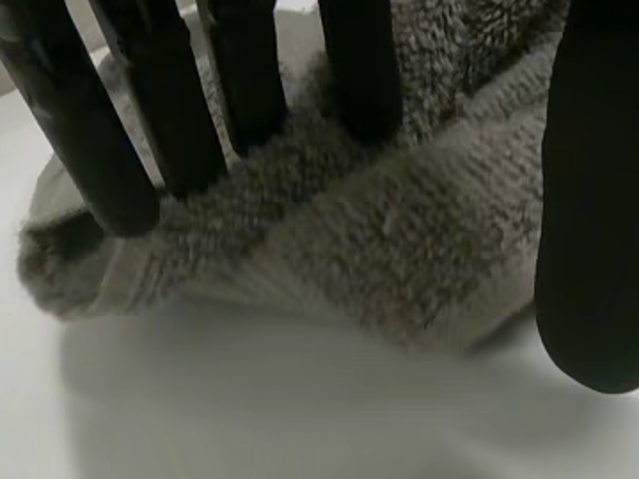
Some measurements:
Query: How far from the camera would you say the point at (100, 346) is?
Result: 32.8 cm.
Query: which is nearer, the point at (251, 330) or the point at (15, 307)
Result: The point at (251, 330).
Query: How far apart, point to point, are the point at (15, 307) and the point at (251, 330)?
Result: 13.7 cm.
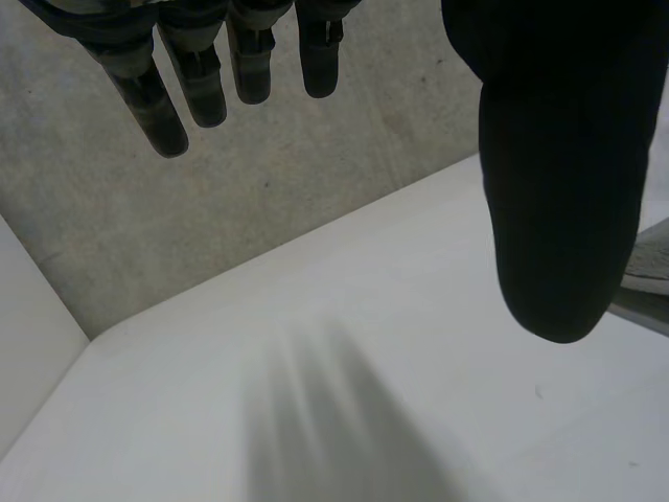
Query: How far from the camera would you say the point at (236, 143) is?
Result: 63.6 cm.
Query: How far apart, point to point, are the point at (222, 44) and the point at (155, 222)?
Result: 28.5 cm.
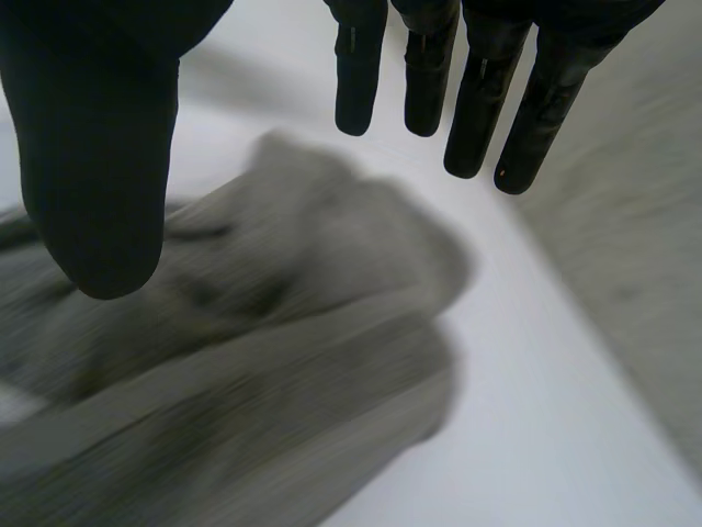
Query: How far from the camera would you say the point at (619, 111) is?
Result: 61.2 cm.
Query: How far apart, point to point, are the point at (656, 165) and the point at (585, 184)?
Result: 9.0 cm.
